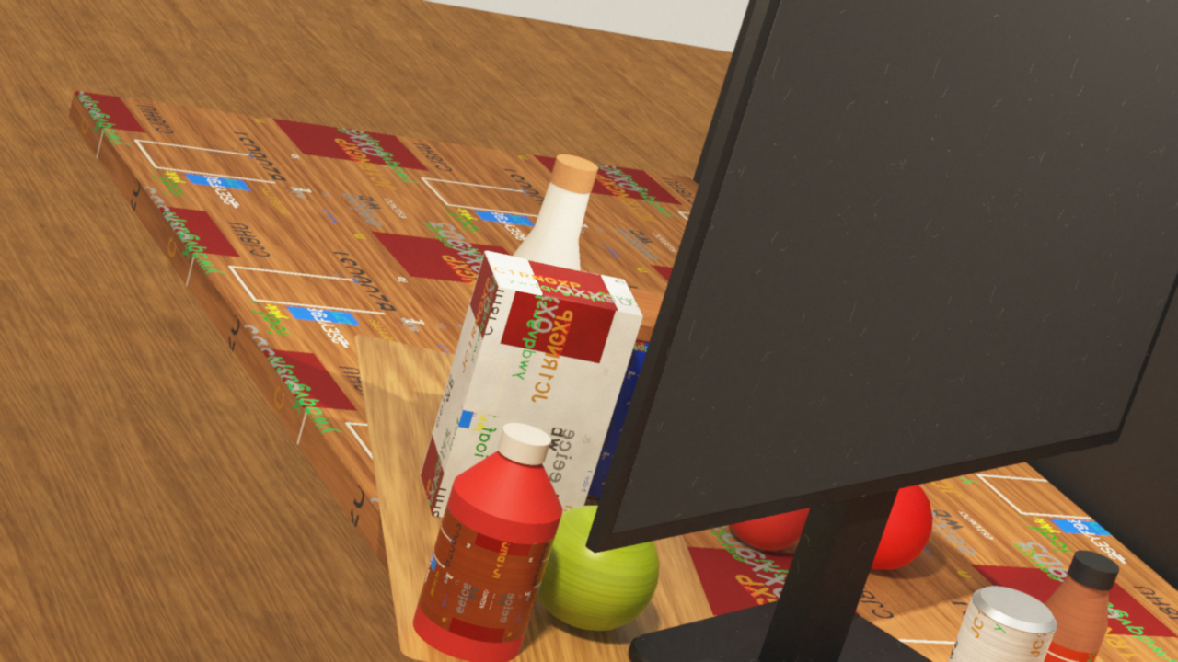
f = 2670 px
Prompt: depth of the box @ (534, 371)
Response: 5.8 ft

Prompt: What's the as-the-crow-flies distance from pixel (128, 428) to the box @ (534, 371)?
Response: 6.8 ft

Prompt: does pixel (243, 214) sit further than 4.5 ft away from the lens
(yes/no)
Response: Yes

